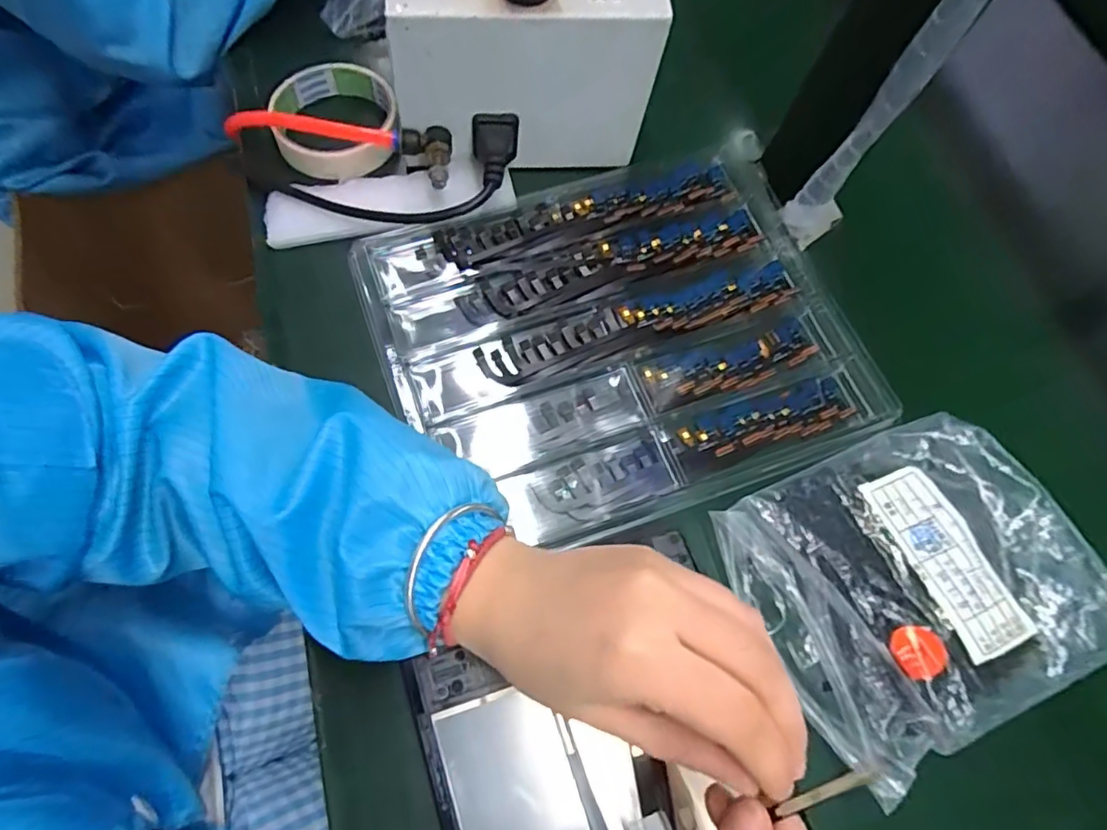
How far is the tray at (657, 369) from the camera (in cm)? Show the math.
Opposite edges: (402, 415), (814, 270)
Real span ≈ 26.3 cm
Span in the image = √((814 − 402)² + (415 − 270)²) = 437 px
Focal length ≈ 580 px
Distance = focal length × real span / span in the image = 580 × 26.3 / 437 = 34.9 cm
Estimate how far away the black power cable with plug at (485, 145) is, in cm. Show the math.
Opposite edges: (257, 187), (514, 114)
Real span ≈ 16.9 cm
Span in the image = √((514 − 257)² + (187 − 114)²) = 267 px
Distance = focal length × real span / span in the image = 580 × 16.9 / 267 = 36.7 cm
